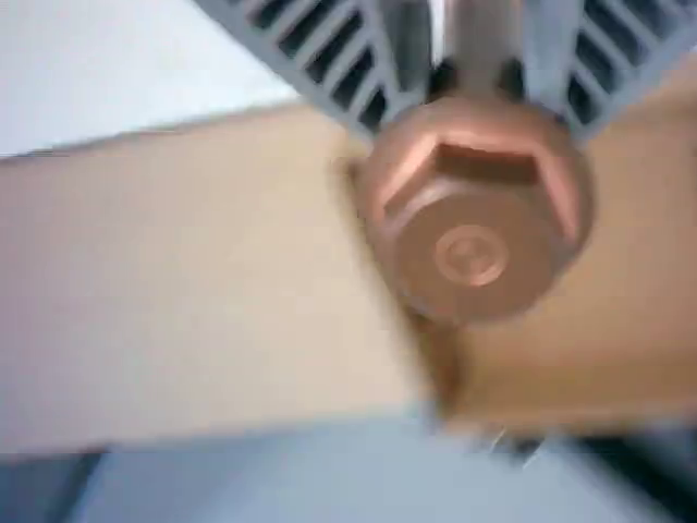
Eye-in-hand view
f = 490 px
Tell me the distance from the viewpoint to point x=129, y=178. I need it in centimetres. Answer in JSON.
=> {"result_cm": 40.6}
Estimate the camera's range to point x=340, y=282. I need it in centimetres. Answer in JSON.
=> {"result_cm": 40.2}
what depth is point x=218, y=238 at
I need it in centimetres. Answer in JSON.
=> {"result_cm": 40.3}
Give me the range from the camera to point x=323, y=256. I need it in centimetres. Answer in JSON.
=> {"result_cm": 40.4}
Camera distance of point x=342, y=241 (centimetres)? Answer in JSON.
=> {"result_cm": 40.4}
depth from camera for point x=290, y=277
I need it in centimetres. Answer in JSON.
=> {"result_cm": 40.1}
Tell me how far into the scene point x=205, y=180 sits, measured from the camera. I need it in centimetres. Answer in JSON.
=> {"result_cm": 40.2}
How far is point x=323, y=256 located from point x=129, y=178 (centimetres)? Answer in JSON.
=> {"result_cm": 17.1}
